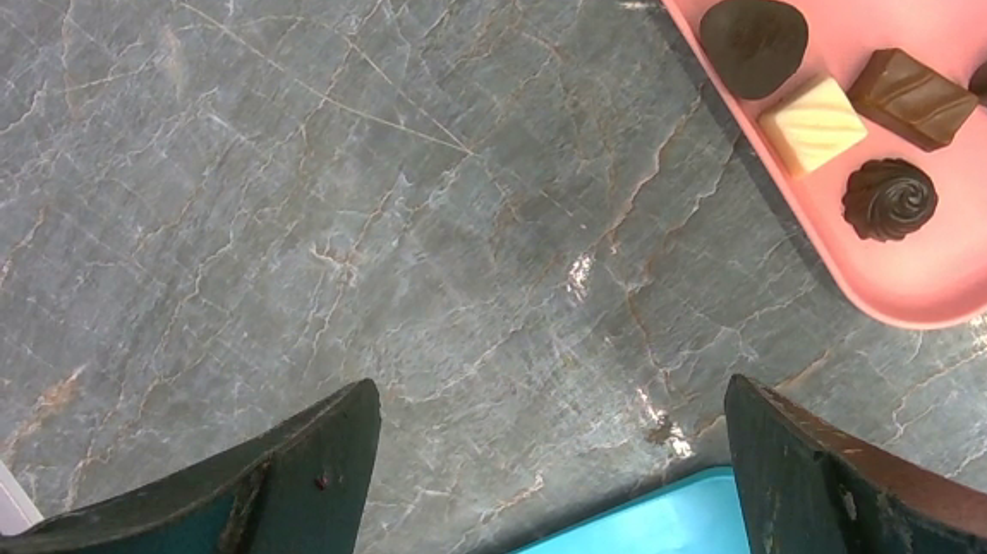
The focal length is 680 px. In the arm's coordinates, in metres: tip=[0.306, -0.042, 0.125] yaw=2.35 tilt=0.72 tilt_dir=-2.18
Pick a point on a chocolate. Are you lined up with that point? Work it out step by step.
Chocolate: pixel (752, 36)
Spot straight below the gripper: (604, 307)
Gap right in the image ≈ 0.050 m
Gap up in the image ≈ 0.092 m
Image right, in the arm's axes = (cos(yaw), sin(yaw)) = (cos(2.35), sin(2.35)) = (-0.703, 0.711)
Image up, in the arm's axes = (-sin(yaw), cos(yaw)) = (-0.711, -0.703)
Move = gap right * image right + gap up * image up = 0.050 * (-0.703, 0.711) + 0.092 * (-0.711, -0.703) = (-0.101, -0.029) m
Goal = tip + move = (0.306, -0.042) + (-0.101, -0.029) = (0.205, -0.071) m
Distance to move = sqrt((-0.101)^2 + (-0.029)^2) = 0.105 m
Lined up (within 0.02 m)? 0.105 >= 0.02, so no
